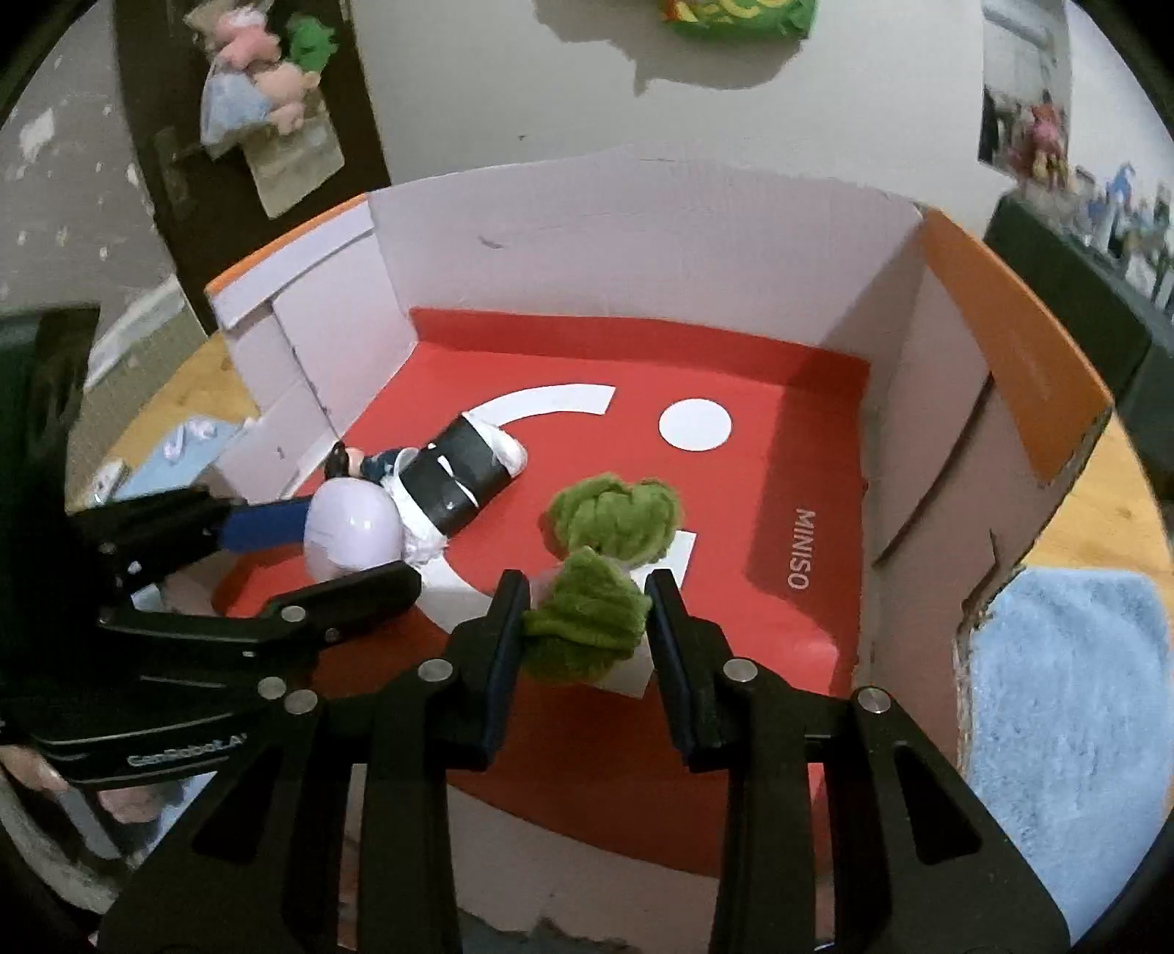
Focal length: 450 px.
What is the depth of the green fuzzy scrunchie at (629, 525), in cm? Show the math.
Physical size ≈ 4.3 cm
Opposite edges: (552, 501), (676, 530)
Apparent size = √((676 - 552)² + (530 - 501)²) = 127 px
Depth = focal length × physical size / apparent size = 450 × 4.3 / 127 = 15.2 cm
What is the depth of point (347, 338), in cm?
21.9
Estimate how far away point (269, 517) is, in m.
0.14
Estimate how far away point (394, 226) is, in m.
0.21
